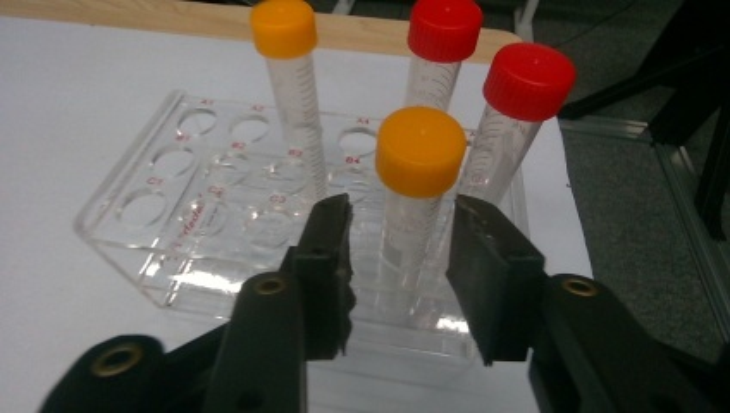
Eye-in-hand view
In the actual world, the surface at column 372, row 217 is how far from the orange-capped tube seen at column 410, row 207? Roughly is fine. About 45 millimetres.
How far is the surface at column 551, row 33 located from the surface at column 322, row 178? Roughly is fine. About 1702 millimetres.
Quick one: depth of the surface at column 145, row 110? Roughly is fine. Roughly 271 millimetres from the viewpoint.
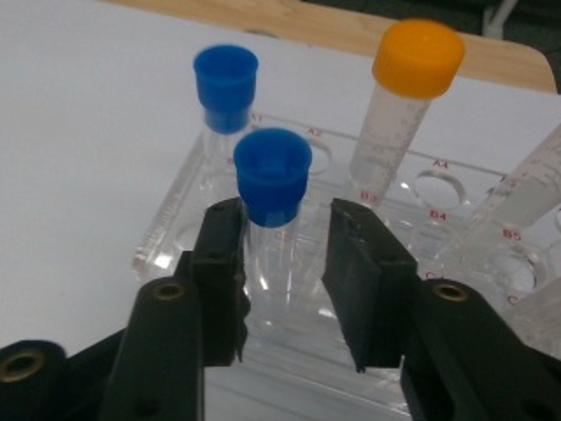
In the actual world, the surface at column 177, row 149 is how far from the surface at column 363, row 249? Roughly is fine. About 176 millimetres.
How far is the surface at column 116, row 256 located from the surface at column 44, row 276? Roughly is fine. About 35 millimetres.
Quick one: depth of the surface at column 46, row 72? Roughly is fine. Roughly 258 millimetres from the viewpoint.
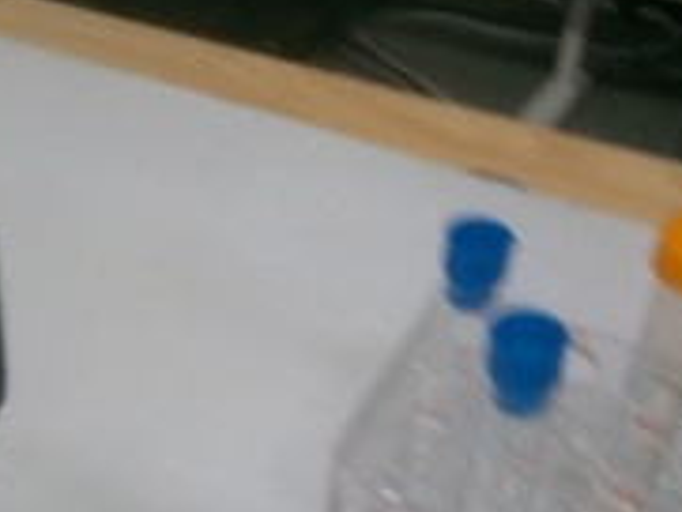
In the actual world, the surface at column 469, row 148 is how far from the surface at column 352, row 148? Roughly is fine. About 78 millimetres.
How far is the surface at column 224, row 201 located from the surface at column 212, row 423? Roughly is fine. About 137 millimetres.
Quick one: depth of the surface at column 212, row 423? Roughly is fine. Roughly 294 millimetres from the viewpoint.
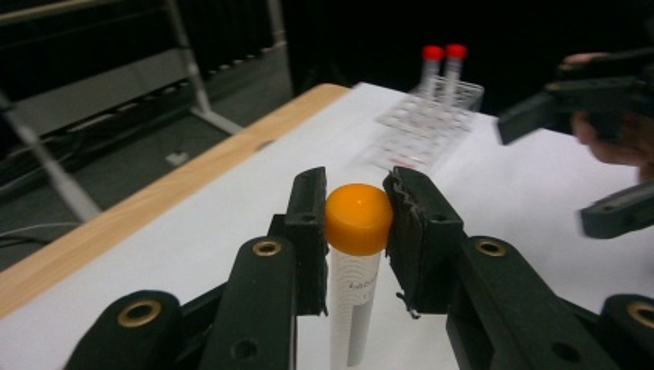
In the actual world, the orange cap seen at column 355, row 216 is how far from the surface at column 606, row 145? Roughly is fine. About 238 millimetres.
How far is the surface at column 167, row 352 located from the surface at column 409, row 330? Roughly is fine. About 274 millimetres.
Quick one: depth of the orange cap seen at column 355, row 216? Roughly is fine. Roughly 90 millimetres from the viewpoint.
